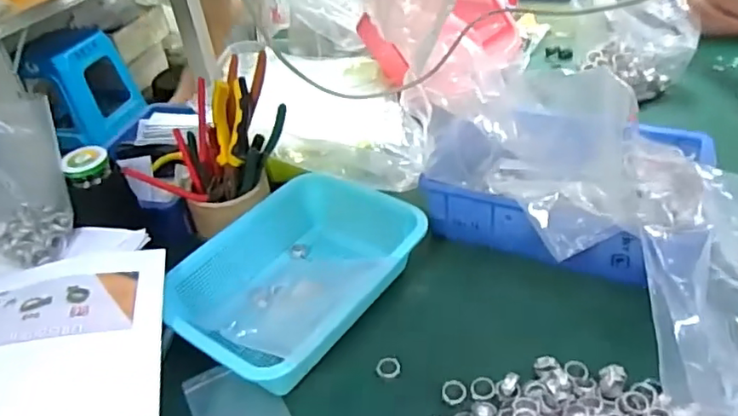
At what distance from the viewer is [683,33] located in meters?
0.847

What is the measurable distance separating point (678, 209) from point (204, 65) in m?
0.650

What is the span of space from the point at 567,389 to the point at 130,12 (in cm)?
265.1

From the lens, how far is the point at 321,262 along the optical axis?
69.0 centimetres

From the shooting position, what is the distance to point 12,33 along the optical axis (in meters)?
1.669

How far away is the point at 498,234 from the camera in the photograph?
66.0 cm

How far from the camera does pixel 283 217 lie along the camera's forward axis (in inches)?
27.88

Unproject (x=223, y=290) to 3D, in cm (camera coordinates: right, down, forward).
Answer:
(-16.1, 9.0, 63.3)

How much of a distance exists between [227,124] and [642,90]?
0.635 m

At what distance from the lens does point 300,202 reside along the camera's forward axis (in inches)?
28.18

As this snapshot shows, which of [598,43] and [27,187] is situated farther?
[598,43]

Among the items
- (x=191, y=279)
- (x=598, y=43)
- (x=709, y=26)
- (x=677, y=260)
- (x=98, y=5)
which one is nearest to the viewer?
(x=677, y=260)

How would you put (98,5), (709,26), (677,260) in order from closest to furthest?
(677,260), (709,26), (98,5)

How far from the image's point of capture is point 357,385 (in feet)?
1.828

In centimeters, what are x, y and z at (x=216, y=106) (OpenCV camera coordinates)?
(-17.6, -11.8, 66.0)

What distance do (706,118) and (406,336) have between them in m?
0.574

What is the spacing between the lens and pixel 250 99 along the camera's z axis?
0.645 m

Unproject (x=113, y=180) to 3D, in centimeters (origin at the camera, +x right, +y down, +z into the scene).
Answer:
(-28.3, -3.1, 63.2)

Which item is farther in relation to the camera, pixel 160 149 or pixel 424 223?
pixel 160 149

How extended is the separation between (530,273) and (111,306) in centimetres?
43.0

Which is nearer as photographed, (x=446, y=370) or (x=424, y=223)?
(x=446, y=370)

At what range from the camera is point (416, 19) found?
0.384m

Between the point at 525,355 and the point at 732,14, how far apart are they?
0.876m
